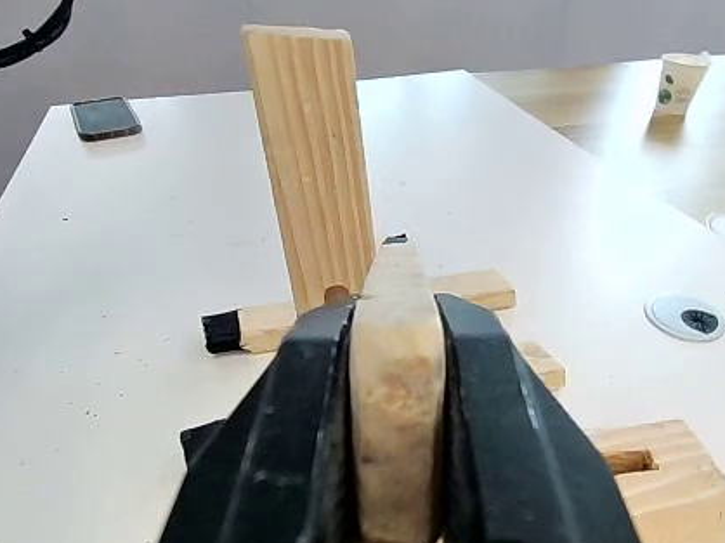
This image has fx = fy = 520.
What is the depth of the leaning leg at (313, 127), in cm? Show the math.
Physical span ≈ 9.6 cm
Endpoints: (294, 26), (344, 285)
Span in pixels = √((344 − 294)² + (285 − 26)²) = 264 px
Distance = focal length × physical span / span in pixels = 520 × 9.6 / 264 = 18.9 cm
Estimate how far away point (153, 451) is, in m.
0.32
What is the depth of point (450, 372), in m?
0.07
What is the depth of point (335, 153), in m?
0.20
